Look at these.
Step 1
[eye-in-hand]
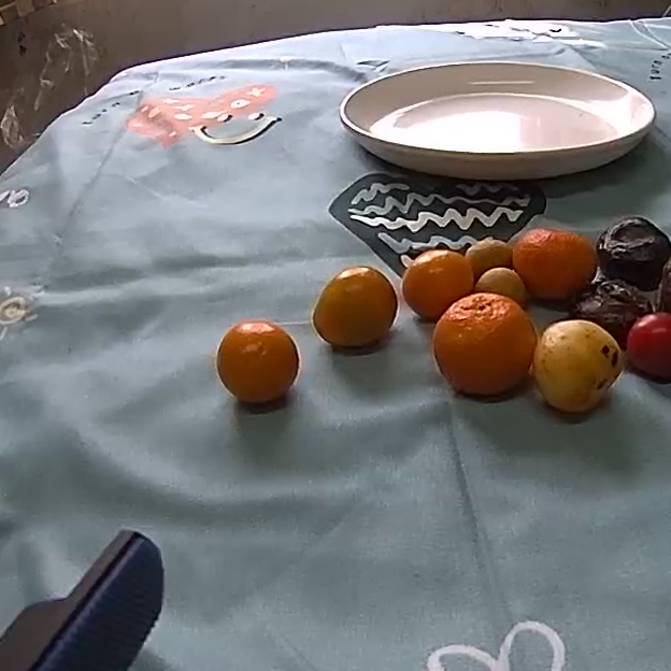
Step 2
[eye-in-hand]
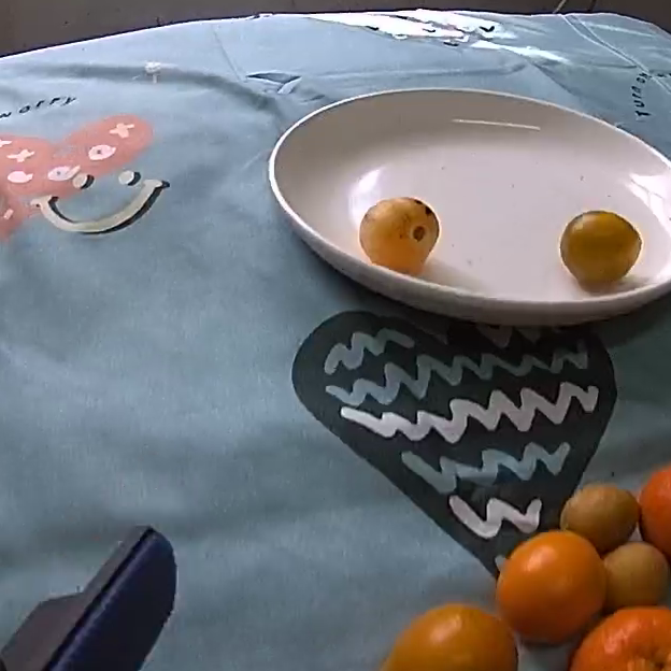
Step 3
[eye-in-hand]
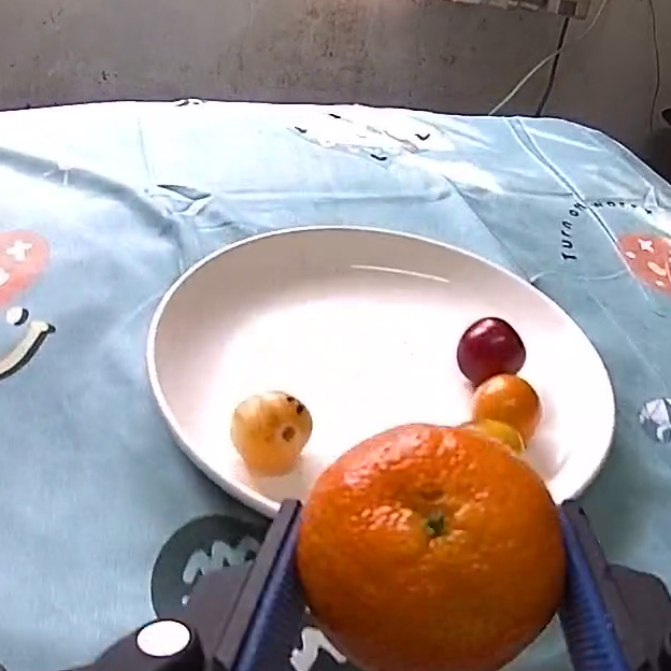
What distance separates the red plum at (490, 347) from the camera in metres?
approximately 0.37 m
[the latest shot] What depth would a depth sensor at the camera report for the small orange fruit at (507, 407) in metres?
approximately 0.34 m
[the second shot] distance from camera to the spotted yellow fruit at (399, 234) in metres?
approximately 0.31 m
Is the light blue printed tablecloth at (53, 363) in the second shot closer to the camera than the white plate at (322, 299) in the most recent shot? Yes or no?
yes
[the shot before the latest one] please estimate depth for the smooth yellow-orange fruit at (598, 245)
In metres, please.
approximately 0.32 m
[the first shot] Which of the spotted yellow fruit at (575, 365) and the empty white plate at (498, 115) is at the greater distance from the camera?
the empty white plate
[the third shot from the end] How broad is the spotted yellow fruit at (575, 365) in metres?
approximately 0.04 m
